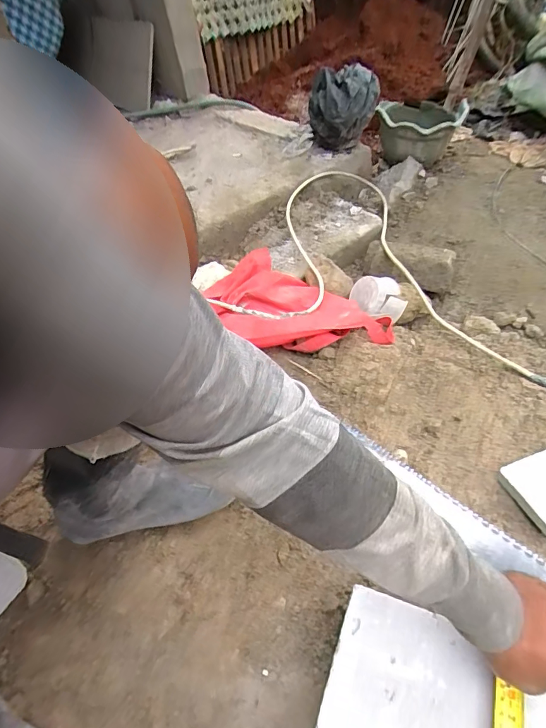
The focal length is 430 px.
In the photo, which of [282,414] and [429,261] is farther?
[429,261]

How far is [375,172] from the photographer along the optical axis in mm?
1340

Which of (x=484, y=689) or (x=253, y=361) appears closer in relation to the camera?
(x=253, y=361)

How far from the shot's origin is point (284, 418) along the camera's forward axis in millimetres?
284

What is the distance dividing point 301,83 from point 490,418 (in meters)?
1.688

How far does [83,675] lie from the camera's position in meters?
0.467

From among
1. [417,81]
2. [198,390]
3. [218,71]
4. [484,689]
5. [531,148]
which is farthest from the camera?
[218,71]

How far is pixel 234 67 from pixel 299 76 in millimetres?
341

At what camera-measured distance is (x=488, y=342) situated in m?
0.835

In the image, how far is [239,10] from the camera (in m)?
1.822

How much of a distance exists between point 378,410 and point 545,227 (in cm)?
71.2

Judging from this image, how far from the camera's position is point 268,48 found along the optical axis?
2133 mm

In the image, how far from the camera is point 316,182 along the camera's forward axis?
116.0 centimetres

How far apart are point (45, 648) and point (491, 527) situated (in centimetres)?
55.9

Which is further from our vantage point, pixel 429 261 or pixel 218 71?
pixel 218 71

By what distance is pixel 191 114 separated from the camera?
5.223ft

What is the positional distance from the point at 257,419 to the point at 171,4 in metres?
1.764

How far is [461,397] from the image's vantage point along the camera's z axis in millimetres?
746

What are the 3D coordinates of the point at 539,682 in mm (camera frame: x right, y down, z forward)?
(205, 245, 330)

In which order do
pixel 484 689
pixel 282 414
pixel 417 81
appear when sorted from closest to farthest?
pixel 282 414
pixel 484 689
pixel 417 81

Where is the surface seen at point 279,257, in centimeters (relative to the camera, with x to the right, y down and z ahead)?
(1.5, -26.4, 106.1)

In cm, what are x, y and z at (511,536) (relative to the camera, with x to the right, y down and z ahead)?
(30.9, 22.3, 55.4)

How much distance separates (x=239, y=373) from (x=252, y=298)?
0.614m
